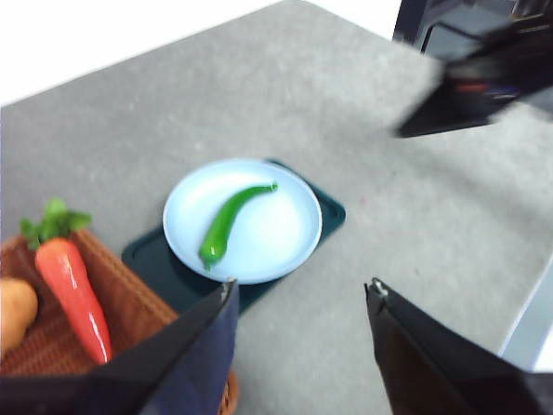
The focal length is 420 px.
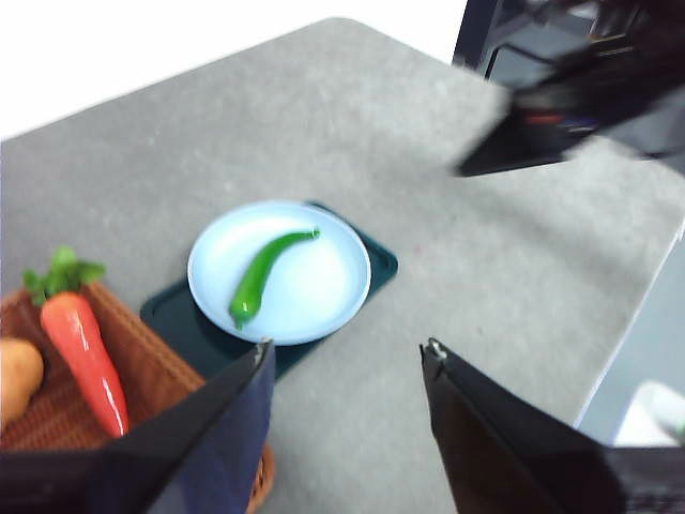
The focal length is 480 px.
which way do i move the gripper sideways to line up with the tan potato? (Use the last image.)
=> Left.
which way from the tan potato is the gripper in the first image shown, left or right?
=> Right.
